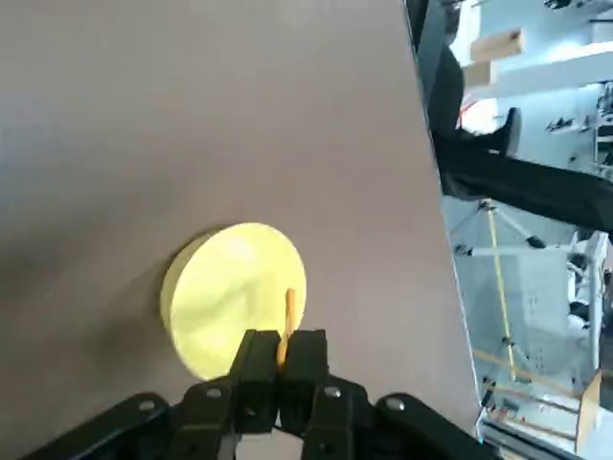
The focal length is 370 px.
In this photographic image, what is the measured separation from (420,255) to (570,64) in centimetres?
190.9

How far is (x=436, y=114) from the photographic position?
1082 millimetres

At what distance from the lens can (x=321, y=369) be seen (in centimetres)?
11.8

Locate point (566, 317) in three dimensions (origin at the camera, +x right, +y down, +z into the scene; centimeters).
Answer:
(149.0, 48.5, 212.7)

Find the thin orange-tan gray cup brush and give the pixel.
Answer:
(290, 309)

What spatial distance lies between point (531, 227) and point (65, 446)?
289.5 centimetres

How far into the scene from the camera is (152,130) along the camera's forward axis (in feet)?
0.85

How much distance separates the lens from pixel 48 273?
224mm

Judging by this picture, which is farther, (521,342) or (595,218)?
(521,342)

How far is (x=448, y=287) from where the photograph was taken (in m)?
0.61

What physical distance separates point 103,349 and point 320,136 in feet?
0.86

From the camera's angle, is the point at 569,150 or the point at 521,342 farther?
the point at 569,150

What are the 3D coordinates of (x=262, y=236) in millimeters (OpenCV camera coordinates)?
(-37, 2, 292)

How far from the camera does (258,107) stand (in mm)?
320

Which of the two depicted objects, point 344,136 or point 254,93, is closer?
point 254,93

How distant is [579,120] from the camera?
64.17 inches

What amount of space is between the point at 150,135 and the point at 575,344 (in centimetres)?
264.9

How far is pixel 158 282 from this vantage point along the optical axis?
27.2 centimetres
